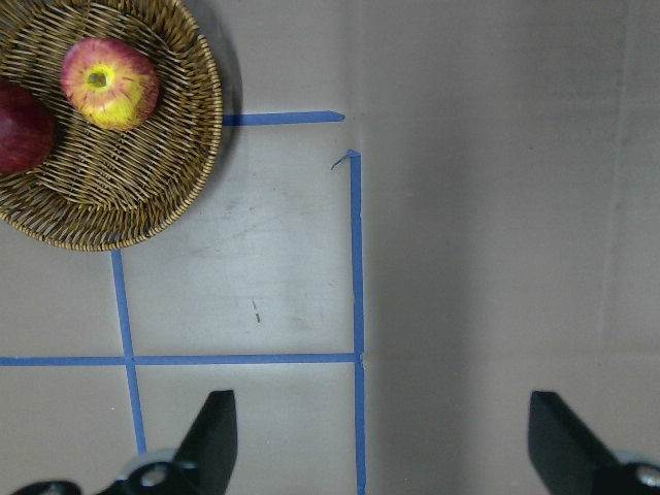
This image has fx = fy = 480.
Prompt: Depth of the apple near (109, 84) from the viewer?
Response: 36.7 cm

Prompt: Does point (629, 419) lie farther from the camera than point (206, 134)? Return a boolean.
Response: true

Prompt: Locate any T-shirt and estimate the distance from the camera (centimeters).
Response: can't see any T-shirt

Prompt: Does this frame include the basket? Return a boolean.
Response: true

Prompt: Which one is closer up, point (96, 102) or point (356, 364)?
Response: point (96, 102)

